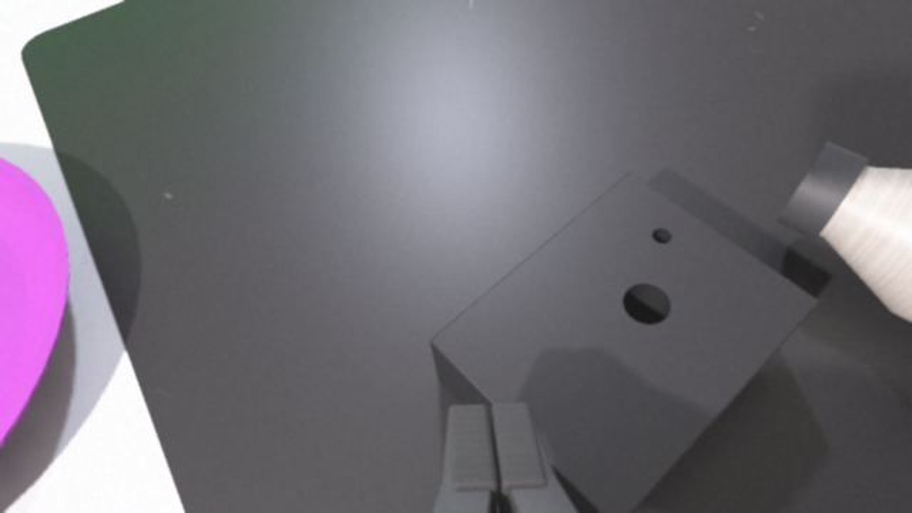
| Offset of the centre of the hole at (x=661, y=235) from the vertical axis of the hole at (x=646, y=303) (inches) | 1.0 inches |
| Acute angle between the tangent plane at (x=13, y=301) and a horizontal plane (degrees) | 0 degrees |
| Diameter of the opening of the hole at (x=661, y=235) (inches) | 0.2 inches |
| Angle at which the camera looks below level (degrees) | 57 degrees |
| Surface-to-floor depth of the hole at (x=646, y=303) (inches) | 0.6 inches |
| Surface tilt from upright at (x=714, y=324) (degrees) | 90 degrees |
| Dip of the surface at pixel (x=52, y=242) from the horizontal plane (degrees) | 44 degrees |
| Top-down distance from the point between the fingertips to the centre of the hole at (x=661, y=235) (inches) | 3.4 inches |
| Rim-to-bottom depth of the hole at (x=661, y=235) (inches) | 0.2 inches |
